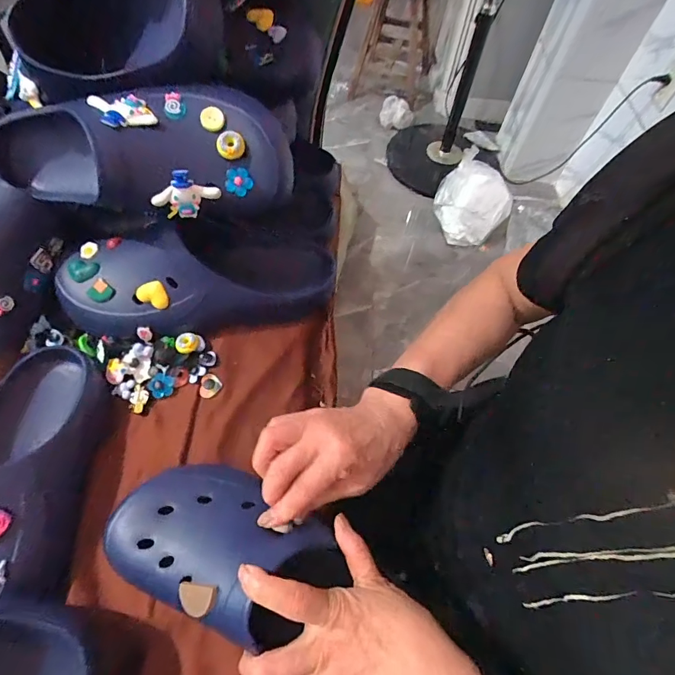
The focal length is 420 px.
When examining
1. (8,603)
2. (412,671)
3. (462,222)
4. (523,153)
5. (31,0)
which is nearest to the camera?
(412,671)

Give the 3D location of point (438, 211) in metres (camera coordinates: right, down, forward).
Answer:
(0.327, -0.407, 1.362)

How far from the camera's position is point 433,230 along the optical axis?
4.626ft

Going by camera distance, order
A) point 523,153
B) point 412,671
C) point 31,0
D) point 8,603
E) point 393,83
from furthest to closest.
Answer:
point 393,83
point 523,153
point 31,0
point 8,603
point 412,671

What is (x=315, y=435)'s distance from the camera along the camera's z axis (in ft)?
1.067

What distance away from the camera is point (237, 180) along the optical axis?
389 millimetres

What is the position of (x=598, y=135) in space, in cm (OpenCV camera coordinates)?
(81.4, -63.1, 131.2)

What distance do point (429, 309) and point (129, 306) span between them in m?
0.970

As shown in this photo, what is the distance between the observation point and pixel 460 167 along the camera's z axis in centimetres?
136.3

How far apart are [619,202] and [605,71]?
1.368 metres

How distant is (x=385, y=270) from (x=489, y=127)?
79.8 centimetres

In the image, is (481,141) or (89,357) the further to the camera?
(481,141)

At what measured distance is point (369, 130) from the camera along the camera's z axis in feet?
5.367

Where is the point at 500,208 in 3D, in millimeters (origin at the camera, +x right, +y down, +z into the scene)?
(515, -410, 1332)

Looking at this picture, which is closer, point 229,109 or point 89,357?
point 229,109

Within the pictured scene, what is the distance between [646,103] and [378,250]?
817 mm

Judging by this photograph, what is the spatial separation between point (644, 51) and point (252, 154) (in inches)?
51.10

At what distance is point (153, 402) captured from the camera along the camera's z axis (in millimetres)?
433

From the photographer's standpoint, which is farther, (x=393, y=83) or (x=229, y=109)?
(x=393, y=83)

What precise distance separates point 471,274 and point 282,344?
101.1 centimetres

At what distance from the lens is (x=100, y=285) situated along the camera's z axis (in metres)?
0.435

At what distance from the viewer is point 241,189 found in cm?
39.1

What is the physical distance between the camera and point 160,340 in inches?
17.87
